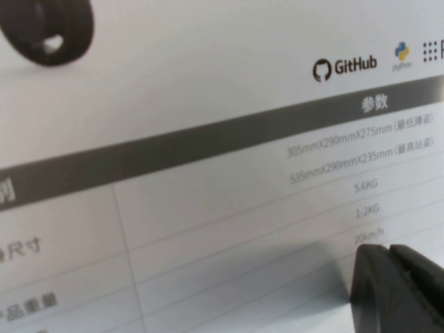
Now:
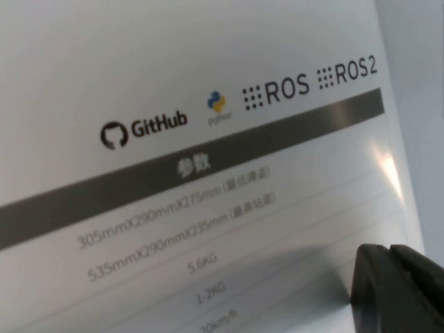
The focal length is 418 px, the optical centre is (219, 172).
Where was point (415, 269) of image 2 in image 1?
on the gripper
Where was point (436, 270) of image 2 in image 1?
on the gripper
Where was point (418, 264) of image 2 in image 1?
on the gripper
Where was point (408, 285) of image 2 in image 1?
on the gripper
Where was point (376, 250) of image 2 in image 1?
on the gripper
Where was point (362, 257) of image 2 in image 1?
on the gripper
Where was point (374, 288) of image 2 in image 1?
on the gripper
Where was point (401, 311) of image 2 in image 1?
on the gripper
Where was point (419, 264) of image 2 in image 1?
on the gripper
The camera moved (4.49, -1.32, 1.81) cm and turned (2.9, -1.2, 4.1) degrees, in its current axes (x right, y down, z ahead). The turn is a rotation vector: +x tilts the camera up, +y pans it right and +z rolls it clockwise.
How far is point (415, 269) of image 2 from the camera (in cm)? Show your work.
In image 1: it moves with the camera, so can't triangulate
Depth by eye ≈ 9.5 cm
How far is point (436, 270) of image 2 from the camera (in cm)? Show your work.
In image 1: it moves with the camera, so can't triangulate
Depth by eye ≈ 9.5 cm
